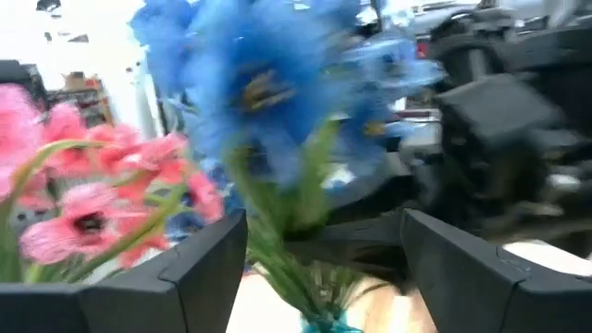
- Specify the displacement of the fingertips to the green flower stem at <134, 239>, resolved along the gripper's left-right, up-down and forward-back axes. Roughly is fine.
- Approximately 8 centimeters left, 2 centimeters down and 2 centimeters forward.
- How far would the fingers have to move in a straight line to touch the pink flower at <206, 198>? Roughly is fine.
- approx 9 centimeters
